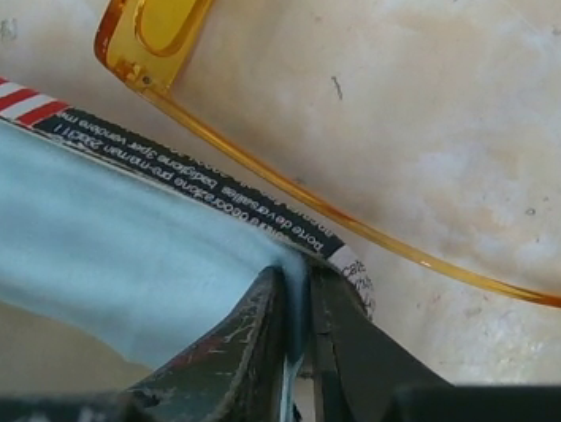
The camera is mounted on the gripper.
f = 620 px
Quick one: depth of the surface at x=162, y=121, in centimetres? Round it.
19
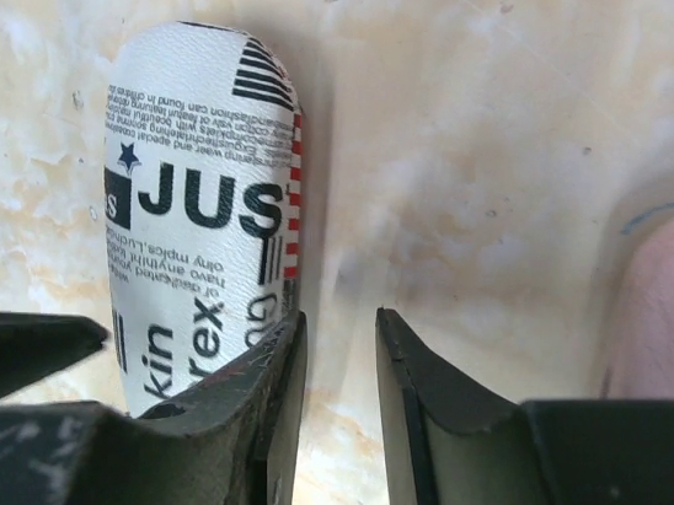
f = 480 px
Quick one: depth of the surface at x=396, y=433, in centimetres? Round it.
9
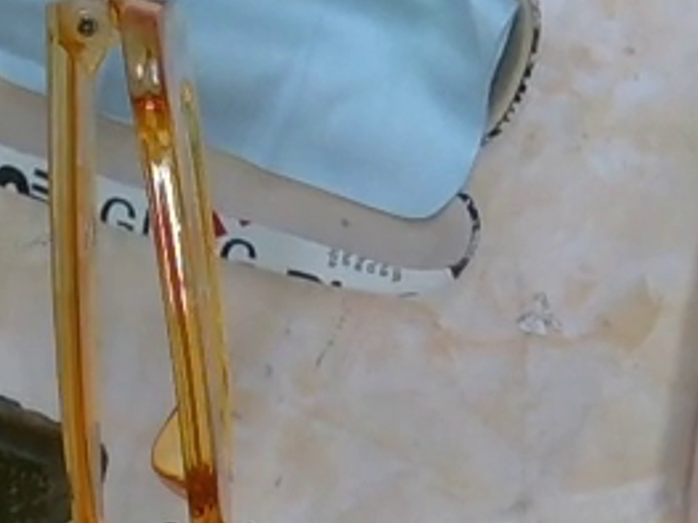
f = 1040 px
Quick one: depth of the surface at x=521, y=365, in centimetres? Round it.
29
